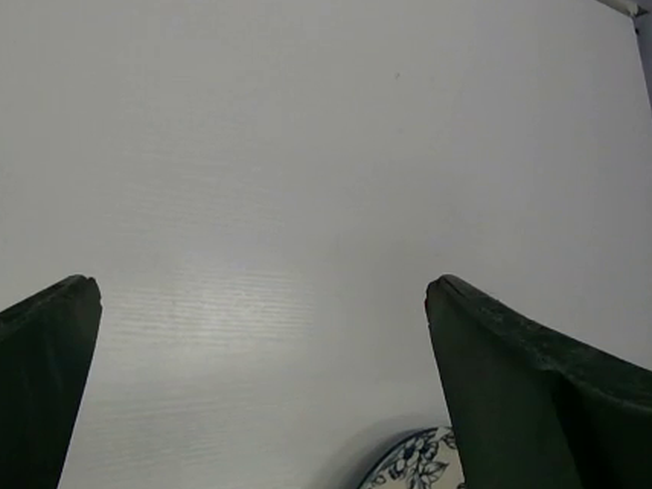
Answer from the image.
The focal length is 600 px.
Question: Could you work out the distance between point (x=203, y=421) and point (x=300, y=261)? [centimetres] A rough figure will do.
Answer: 12 cm

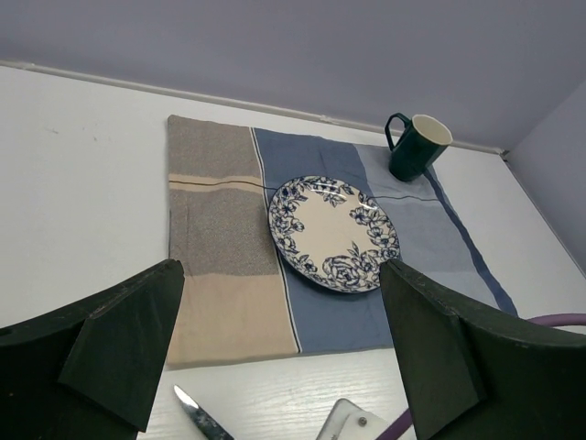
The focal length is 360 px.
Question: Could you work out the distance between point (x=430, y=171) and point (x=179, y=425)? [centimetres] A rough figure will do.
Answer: 65 cm

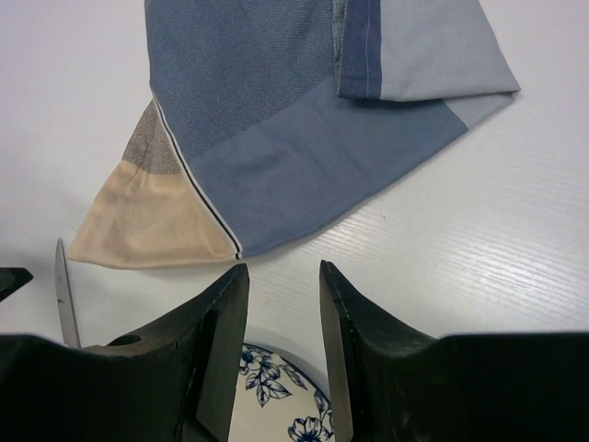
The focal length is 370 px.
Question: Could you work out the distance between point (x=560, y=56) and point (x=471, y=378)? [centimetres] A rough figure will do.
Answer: 32 cm

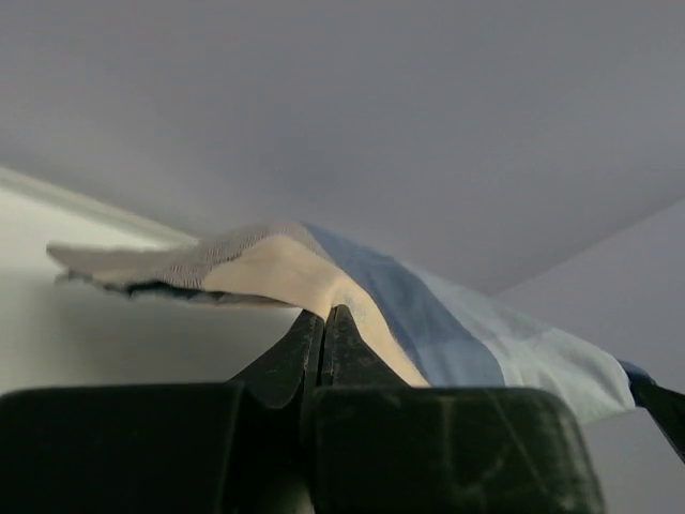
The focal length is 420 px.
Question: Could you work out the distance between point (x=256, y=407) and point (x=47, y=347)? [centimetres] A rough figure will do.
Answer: 49 cm

